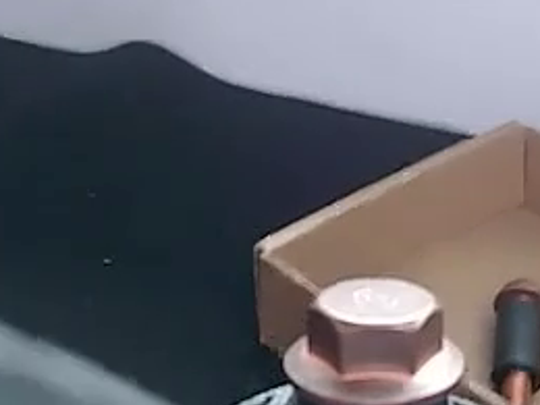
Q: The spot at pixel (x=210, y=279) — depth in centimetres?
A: 42.2cm.
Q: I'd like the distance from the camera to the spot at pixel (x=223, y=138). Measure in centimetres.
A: 54.3cm.
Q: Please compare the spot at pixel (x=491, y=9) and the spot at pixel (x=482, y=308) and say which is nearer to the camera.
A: The spot at pixel (x=482, y=308).
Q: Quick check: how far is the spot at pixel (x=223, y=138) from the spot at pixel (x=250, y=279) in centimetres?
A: 14.2cm.
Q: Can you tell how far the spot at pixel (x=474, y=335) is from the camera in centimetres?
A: 36.6cm.
